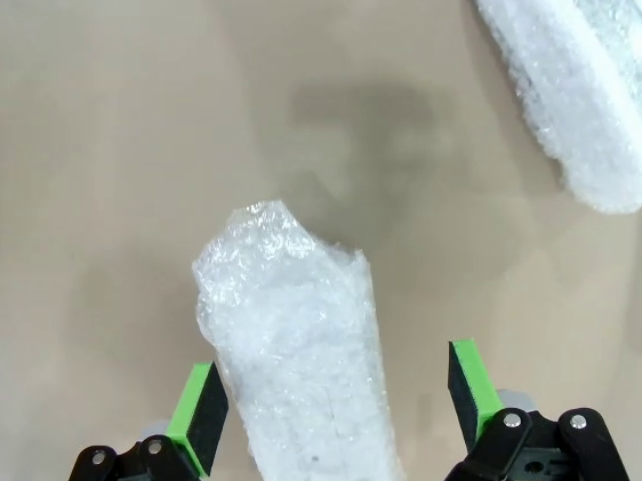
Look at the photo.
Pixel x=319, y=355 lies at a distance from the squat wrapped clock @ x=598, y=75 of about 0.152 m.
Pixel x=63, y=218 lies at a distance from the long wrapped clock @ x=301, y=383 of about 0.171 m.
Pixel x=465, y=417 lies at a distance from pixel x=620, y=375 of about 0.203 m.
Pixel x=39, y=437 lies at a distance from pixel x=425, y=189 of about 0.325 m.
Between the long wrapped clock @ x=301, y=383 and pixel x=425, y=189, the one more in the foreground is the long wrapped clock @ x=301, y=383.
Of pixel x=620, y=375 and pixel x=319, y=355, the one with the larger depth is pixel x=620, y=375.
Relative to the camera, the squat wrapped clock @ x=598, y=75 sits at a depth of 0.130 m.
Along the camera's viewing axis, pixel x=465, y=417 is 0.112 m out.
